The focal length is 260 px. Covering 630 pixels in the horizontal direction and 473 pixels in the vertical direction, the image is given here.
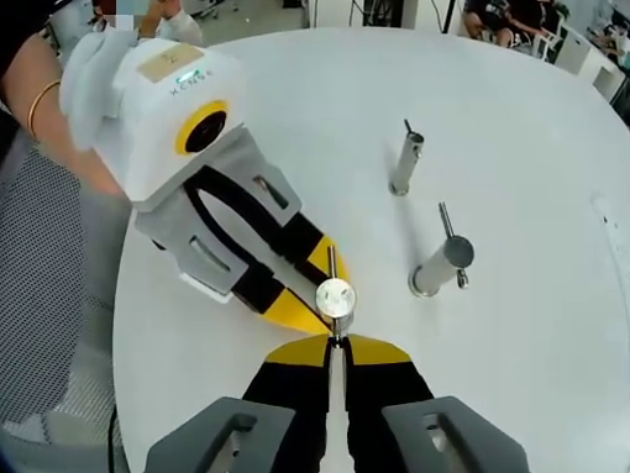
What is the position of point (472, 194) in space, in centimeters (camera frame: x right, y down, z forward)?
(14.8, -3.8, 21.3)

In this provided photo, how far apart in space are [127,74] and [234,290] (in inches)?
4.38

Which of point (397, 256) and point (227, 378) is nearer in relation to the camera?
point (227, 378)

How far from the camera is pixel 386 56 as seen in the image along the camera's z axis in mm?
328

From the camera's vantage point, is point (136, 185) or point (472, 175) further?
point (472, 175)

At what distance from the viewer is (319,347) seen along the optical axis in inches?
3.97

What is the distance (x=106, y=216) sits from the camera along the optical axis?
23.4 centimetres

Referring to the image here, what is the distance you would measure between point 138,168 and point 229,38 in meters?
2.889

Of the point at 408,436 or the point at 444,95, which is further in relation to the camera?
the point at 444,95

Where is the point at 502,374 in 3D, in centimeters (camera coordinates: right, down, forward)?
(14.3, 11.2, 14.4)

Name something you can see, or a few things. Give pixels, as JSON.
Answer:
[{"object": "thin cotter pin", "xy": [332, 258]}]

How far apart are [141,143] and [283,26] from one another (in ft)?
9.540

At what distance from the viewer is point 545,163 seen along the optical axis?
0.227 metres

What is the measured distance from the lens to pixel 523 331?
15.5 cm

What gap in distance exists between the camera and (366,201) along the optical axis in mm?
216

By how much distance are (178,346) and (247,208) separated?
0.410ft

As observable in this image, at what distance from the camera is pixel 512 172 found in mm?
222

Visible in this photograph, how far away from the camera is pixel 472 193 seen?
213mm
